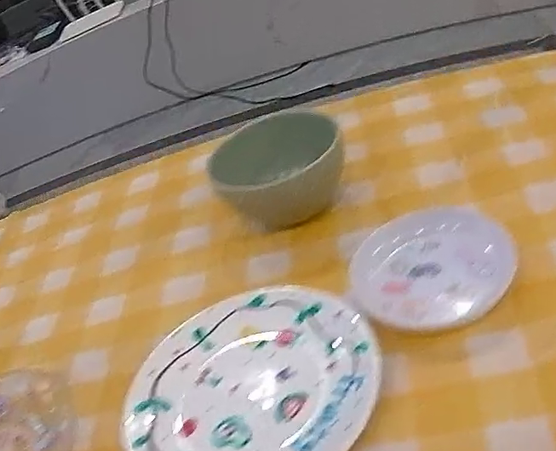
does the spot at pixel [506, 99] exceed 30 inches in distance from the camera Nope.
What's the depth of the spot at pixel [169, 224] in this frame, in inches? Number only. 20.3
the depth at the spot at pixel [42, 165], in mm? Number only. 1871
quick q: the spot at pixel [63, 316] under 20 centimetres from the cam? Nope.
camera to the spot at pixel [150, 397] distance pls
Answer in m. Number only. 0.357
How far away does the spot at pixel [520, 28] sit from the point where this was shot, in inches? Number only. 61.1
